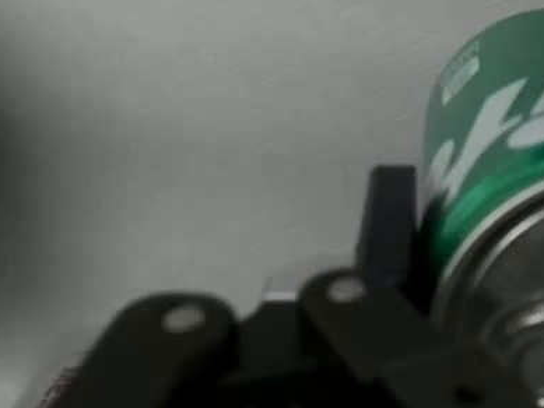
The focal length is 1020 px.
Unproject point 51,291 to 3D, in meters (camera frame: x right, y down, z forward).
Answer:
(-0.064, 0.025, 0.317)

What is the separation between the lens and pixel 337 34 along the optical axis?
0.887 feet

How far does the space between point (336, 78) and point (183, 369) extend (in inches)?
6.86

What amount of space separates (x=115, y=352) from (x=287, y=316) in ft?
0.072

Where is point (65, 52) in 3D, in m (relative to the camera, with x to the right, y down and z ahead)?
(-0.056, -0.042, 0.286)

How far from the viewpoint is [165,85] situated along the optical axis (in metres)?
0.285

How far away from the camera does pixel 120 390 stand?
4.24 inches

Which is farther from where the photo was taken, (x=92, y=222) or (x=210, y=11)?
(x=92, y=222)

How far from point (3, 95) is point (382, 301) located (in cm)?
20.0

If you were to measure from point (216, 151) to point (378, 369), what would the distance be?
192 millimetres

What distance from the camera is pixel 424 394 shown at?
93 millimetres

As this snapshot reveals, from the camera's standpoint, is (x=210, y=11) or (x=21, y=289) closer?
(x=210, y=11)

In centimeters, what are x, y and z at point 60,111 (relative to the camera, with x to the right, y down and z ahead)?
(-5.8, -2.6, 29.3)

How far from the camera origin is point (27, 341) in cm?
32.5

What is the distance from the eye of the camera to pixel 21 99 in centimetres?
29.4

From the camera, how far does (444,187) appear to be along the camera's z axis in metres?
0.152

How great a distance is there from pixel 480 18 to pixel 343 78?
1.60 inches

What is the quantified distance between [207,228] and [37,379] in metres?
0.068

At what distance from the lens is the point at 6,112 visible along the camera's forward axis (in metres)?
0.296

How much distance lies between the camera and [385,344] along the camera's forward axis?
0.108m
